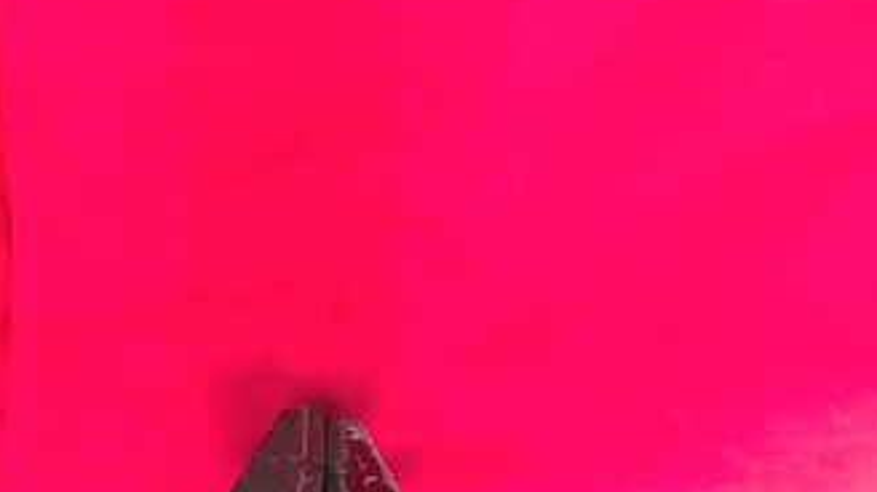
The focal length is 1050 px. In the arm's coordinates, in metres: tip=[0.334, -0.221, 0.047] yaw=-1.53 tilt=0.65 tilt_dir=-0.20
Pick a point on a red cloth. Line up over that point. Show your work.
Red cloth: at (632, 81)
Going straight down, the gripper lands at: (327, 447)
Gap right in the picture ≈ 0.045 m
Gap up in the picture ≈ 0.051 m
Picture right, in the arm's axes = (cos(yaw), sin(yaw)) = (cos(-1.53), sin(-1.53)) = (0.041, -0.999)
Picture up, in the arm's axes = (-sin(yaw), cos(yaw)) = (0.999, 0.041)
Move = gap right * picture right + gap up * picture up = 0.045 * (0.041, -0.999) + 0.051 * (0.999, 0.041) = (0.053, -0.043) m
Target = tip + move = (0.334, -0.221) + (0.053, -0.043) = (0.387, -0.264) m
Length of the move = sqrt(0.053^2 + (-0.043)^2) = 0.068 m
Already lined up (within 0.02 m)? 0.068 >= 0.02, so no
